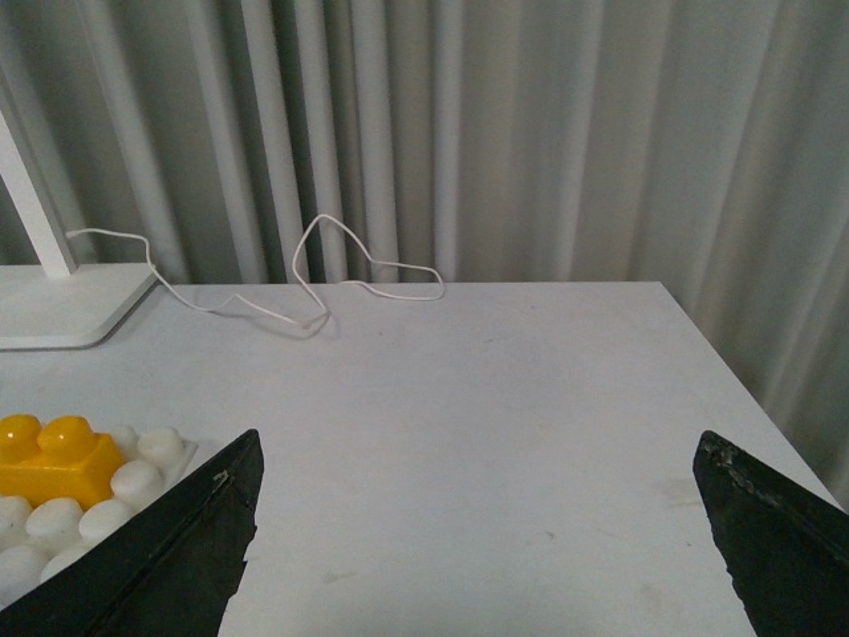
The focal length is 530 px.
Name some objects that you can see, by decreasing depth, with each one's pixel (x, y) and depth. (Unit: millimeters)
1. white stand: [37, 311], 519 mm
2. yellow toy brick: [61, 458], 295 mm

